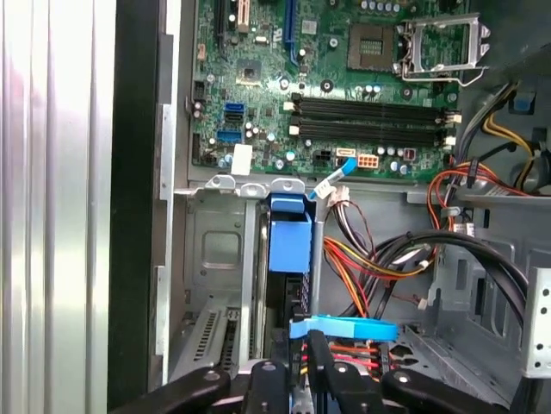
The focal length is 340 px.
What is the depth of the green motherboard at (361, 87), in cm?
31.4
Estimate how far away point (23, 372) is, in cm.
33.0
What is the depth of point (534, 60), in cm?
25.7
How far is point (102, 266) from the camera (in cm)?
32.7
